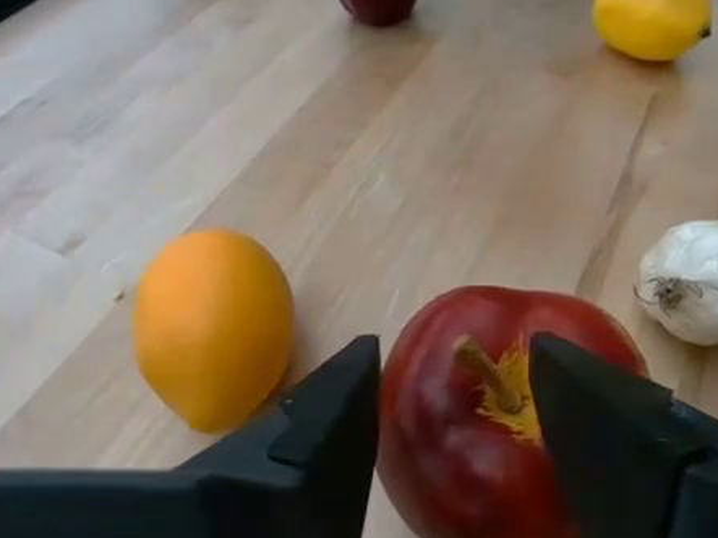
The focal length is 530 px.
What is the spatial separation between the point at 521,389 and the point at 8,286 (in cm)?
26.1

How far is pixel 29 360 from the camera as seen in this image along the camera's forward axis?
9.57 inches

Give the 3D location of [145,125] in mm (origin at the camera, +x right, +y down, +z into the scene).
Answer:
(-131, -89, 335)

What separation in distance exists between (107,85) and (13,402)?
0.228m

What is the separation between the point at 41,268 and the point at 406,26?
26.8 cm

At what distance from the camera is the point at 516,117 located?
289 millimetres

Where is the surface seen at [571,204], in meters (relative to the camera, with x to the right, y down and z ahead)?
(0.103, -0.031, 0.247)

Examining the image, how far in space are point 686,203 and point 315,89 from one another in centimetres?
22.1

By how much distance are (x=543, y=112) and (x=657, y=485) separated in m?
0.267

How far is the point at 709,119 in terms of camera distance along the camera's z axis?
10.51 inches

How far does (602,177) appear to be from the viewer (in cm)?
25.4

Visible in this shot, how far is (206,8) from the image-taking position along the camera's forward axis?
1.357ft

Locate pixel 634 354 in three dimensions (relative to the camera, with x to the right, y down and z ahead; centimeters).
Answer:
(6.6, 2.0, 12.1)

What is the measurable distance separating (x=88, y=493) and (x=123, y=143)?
1.074 feet

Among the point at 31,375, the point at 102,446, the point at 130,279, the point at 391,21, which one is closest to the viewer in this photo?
the point at 102,446

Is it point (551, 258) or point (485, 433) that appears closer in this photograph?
point (485, 433)

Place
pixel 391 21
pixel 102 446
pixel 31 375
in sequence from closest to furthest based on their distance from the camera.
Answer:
pixel 102 446 → pixel 31 375 → pixel 391 21

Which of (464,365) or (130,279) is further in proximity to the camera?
(130,279)

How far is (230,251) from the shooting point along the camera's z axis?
0.198m

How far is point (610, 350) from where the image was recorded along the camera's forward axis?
0.381 ft

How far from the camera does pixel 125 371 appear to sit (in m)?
0.231

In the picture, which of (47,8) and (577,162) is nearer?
(577,162)

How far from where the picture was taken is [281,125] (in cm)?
31.5
